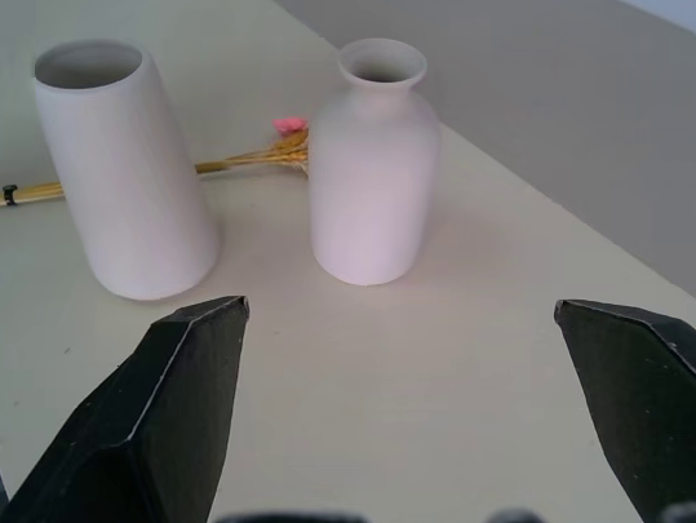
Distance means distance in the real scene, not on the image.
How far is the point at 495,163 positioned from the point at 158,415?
0.422 metres

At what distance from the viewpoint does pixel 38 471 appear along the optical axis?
0.058 m

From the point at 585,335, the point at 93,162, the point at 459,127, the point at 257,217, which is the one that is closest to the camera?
the point at 585,335

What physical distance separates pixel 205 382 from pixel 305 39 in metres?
0.548

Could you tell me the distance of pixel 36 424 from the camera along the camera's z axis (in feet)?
0.883

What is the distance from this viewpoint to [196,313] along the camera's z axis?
87 millimetres

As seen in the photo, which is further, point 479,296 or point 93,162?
point 479,296

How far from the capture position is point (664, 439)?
70 millimetres

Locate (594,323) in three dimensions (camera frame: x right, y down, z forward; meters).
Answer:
(0.044, 0.011, 0.089)

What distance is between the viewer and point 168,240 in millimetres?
291

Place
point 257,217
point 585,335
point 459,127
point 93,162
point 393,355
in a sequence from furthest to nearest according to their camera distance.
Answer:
point 459,127, point 257,217, point 393,355, point 93,162, point 585,335

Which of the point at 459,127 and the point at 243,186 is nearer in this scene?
the point at 243,186

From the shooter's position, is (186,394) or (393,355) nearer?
(186,394)

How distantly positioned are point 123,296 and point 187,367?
26.7 centimetres

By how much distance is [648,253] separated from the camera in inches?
15.15

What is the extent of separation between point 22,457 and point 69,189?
5.47 inches

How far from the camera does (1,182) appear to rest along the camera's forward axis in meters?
0.382

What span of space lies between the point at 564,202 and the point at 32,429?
1.311 ft

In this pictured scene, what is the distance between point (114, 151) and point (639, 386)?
243 millimetres

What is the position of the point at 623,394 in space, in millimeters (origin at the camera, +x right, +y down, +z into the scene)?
(44, 21, 79)

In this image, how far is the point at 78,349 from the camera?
0.977 feet

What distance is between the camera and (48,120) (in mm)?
240

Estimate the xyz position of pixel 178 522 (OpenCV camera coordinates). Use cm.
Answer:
(-2.2, 3.4, 6.7)
